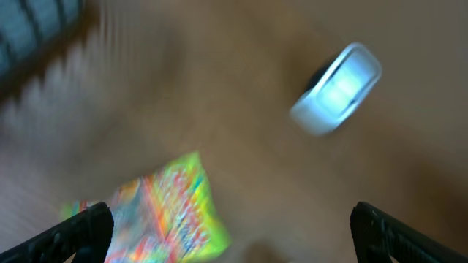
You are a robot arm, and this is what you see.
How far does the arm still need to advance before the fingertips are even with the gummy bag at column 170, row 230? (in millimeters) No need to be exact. 172 mm.
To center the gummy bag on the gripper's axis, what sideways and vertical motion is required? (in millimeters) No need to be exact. Left: 93 mm, down: 206 mm.
